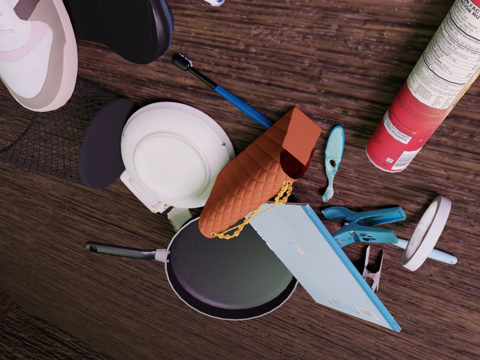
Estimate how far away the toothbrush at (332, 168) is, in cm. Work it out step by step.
Edge pixels: (339, 125), (324, 202)
Actual size across the line of sight ≈ 9.9 cm
Size in pixels = √((339 - 324)² + (202 - 125)²) = 78 px
Focal length ≈ 460 px
Distance from the camera = focal length × actual size / size in pixels = 460 × 9.9 / 78 = 58.4 cm
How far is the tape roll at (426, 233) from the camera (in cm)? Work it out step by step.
Edge pixels: (446, 197), (408, 269)
Actual size across the line of sight ≈ 9.4 cm
Size in pixels = √((446 - 408)² + (269 - 197)²) = 81 px
Distance from the camera = focal length × actual size / size in pixels = 460 × 9.4 / 81 = 53.4 cm
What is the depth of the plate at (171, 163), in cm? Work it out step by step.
Edge pixels: (121, 155), (235, 155)
Actual size across the line of sight ≈ 16.9 cm
Size in pixels = 235 - 121 = 114 px
Distance from the camera = focal length × actual size / size in pixels = 460 × 16.9 / 114 = 68.2 cm
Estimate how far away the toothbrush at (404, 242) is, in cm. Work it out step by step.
Edge pixels: (343, 224), (457, 261)
Actual size across the line of sight ≈ 16.4 cm
Size in pixels = √((457 - 343)² + (261 - 224)²) = 120 px
Distance from the camera = focal length × actual size / size in pixels = 460 × 16.4 / 120 = 62.9 cm
